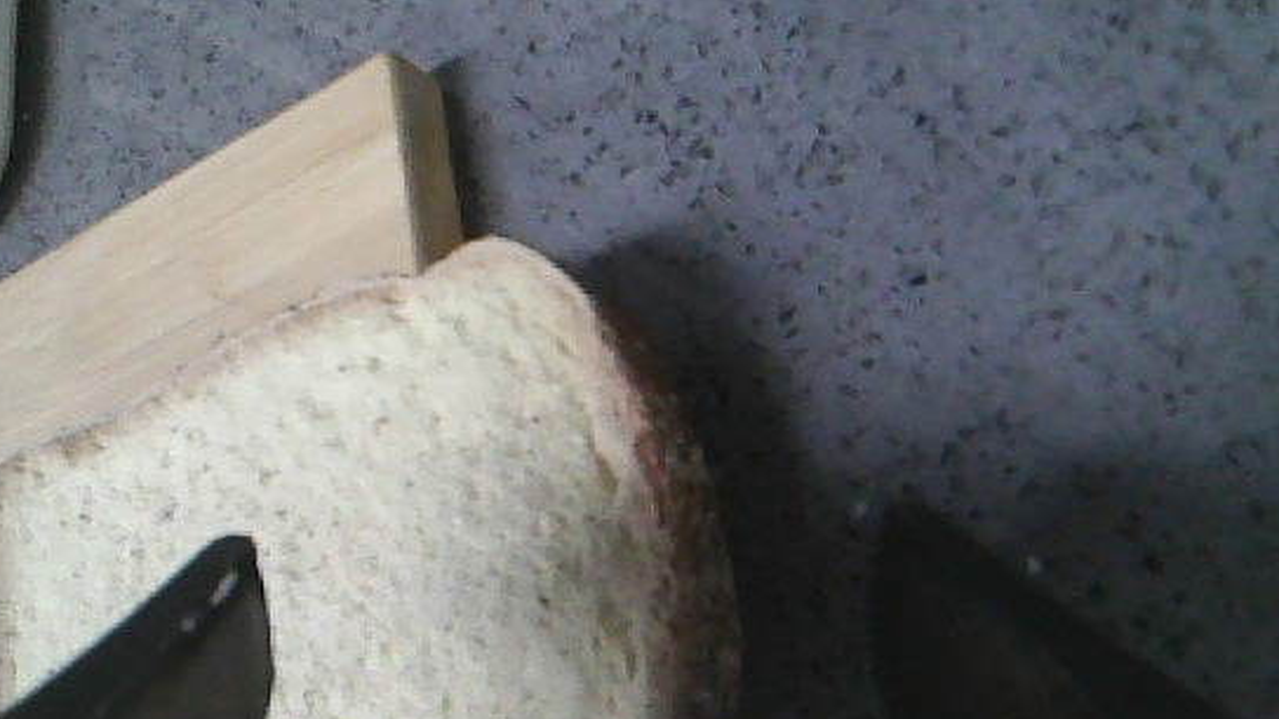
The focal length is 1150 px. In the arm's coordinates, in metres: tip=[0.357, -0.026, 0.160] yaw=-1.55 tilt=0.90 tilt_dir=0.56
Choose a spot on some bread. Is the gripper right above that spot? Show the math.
Bread: pixel (473, 504)
Where the gripper would land: (749, 635)
Offset right in the image ≈ -0.037 m
Offset up in the image ≈ 0.020 m
Image right, in the arm's axes = (cos(yaw), sin(yaw)) = (cos(-1.55), sin(-1.55)) = (0.021, -1.000)
Image up, in the arm's axes = (-sin(yaw), cos(yaw)) = (1.000, 0.021)
Move = offset right × image right + offset up × image up = -0.037 × (0.021, -1.000) + 0.020 × (1.000, 0.021) = (0.019, 0.037) m
New position = tip + move = (0.357, -0.026) + (0.019, 0.037) = (0.376, 0.011) m
Distance to move = √(0.019² + 0.037²) = 0.042 m
Lined up (within 0.02 m)? 0.042 ≥ 0.02, so no
